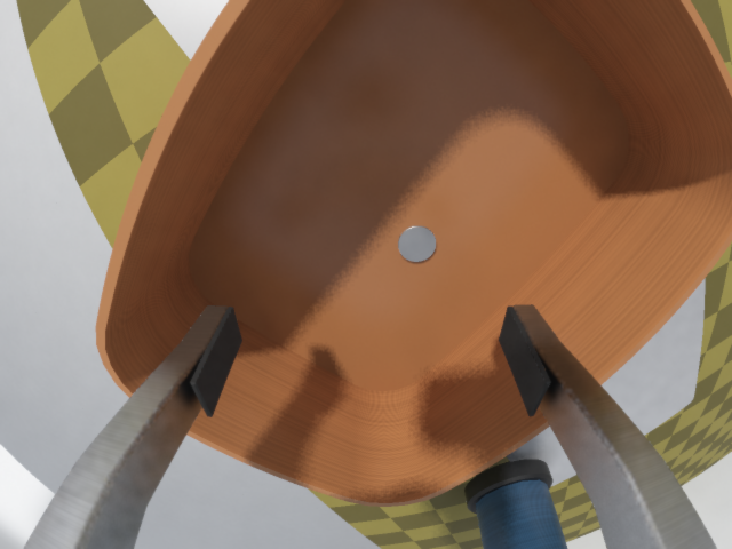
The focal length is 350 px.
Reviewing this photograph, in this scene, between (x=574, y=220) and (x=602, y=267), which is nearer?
(x=602, y=267)

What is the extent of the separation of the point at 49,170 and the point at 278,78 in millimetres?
1163

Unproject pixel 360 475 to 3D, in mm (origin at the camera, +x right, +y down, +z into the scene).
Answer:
(-3, 103, 159)

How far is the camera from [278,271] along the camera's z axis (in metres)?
0.18

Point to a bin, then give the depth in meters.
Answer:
[450,141], 0.144 meters

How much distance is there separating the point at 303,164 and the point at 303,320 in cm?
8.6

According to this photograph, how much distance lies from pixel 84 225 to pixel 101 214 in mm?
991

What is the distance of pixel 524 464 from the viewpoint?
26.7 centimetres

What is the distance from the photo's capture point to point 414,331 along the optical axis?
19.3 centimetres

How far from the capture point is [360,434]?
18.3 centimetres

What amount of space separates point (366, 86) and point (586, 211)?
127mm

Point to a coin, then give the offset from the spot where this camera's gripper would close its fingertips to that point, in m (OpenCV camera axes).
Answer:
(416, 243), offset (0.023, -0.032, 0.049)

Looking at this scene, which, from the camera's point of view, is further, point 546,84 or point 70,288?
point 70,288

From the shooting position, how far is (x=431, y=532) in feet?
1.18

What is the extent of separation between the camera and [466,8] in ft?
0.38

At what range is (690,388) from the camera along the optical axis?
0.798ft

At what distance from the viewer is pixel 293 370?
0.623 ft

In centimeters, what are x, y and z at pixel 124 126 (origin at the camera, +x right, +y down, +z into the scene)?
(-12.6, -7.7, 14.0)

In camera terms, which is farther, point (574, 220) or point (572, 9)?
point (574, 220)
